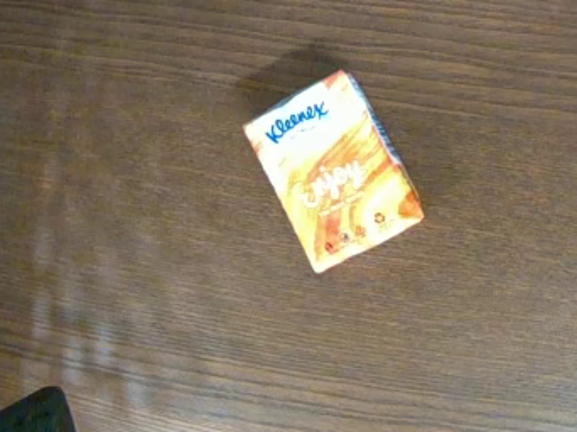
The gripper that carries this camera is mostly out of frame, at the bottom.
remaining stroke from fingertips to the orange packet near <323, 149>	15.6cm.
